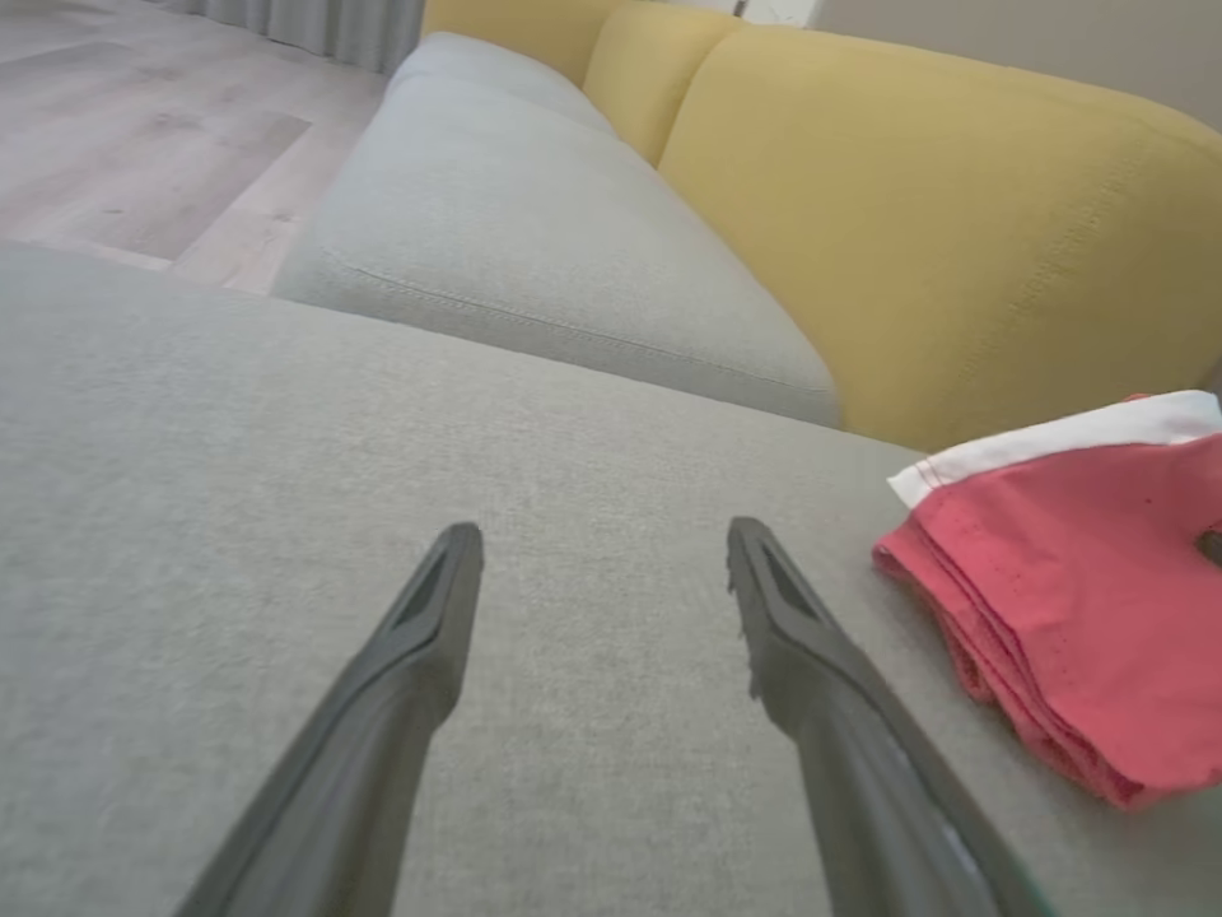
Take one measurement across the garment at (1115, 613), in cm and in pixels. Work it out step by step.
Real size ~ 12.5 cm
Edges: (1072, 451), (1163, 795)
Apparent size = sqrt((1163 - 1072)**2 + (795 - 451)**2) = 356 px
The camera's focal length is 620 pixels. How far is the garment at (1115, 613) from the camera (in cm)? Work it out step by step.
Distance from the camera = focal length * real size / apparent size = 620 * 12.5 / 356 = 21.8 cm
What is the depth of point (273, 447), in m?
0.228
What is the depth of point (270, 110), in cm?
191.3
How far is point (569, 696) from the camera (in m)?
0.187
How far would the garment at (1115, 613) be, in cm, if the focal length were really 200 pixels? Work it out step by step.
Distance from the camera = focal length * real size / apparent size = 200 * 12.5 / 356 = 7.0 cm
